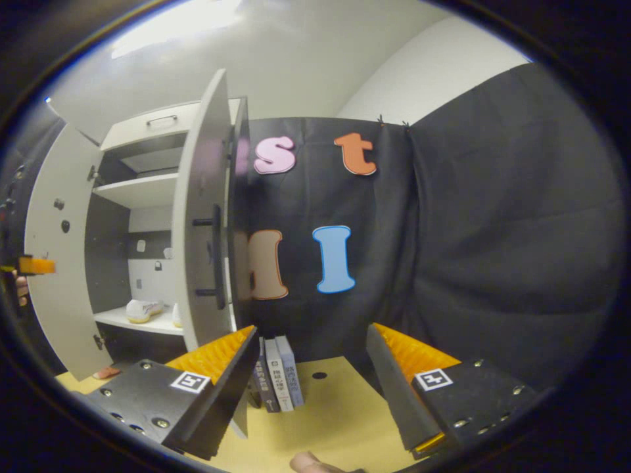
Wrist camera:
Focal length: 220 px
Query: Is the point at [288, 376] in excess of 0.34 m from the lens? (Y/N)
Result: Y
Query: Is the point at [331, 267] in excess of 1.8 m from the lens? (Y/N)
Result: N
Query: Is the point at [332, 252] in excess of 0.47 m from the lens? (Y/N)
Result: Y
